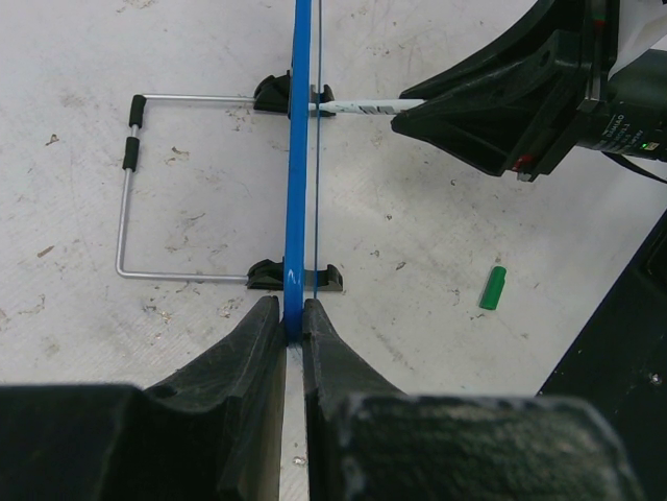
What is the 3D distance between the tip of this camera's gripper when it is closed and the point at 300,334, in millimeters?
19

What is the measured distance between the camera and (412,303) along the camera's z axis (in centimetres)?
38.0

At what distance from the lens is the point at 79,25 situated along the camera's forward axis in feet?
1.241

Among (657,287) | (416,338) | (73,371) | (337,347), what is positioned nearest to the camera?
(337,347)

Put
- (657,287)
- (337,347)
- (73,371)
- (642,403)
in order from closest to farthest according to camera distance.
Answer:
1. (337,347)
2. (73,371)
3. (642,403)
4. (657,287)

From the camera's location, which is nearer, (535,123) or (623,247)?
(535,123)

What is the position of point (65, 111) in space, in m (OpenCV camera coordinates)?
(-0.217, -0.113, 0.351)

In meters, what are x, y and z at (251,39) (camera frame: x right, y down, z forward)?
(-0.077, -0.198, 0.421)

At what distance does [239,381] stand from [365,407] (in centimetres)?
5.0

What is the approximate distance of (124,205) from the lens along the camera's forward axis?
0.339 m

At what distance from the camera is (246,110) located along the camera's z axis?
39.6cm

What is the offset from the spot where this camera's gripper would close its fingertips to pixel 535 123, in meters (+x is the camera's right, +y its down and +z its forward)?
(0.125, -0.088, 0.106)

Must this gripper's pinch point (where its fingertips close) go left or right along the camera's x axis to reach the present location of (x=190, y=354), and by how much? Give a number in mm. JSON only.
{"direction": "left", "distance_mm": 90}

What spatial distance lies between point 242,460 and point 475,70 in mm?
279

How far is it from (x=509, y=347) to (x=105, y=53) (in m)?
0.428

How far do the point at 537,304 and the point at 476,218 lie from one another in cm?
9.3

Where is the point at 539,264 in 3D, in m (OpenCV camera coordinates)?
(0.190, 0.013, 0.427)

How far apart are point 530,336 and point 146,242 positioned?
331 millimetres

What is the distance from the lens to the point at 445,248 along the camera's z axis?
1.330 ft

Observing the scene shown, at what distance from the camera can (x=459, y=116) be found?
0.944 feet

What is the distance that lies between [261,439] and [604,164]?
20.58 inches

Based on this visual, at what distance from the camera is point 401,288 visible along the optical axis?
382mm

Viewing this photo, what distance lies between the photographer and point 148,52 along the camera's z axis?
1.272 ft

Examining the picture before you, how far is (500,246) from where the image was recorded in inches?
16.60

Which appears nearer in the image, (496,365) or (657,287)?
(496,365)

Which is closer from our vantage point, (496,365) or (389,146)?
(496,365)

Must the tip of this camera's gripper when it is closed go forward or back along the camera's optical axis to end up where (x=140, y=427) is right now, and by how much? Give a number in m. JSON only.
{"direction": "back", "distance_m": 0.115}
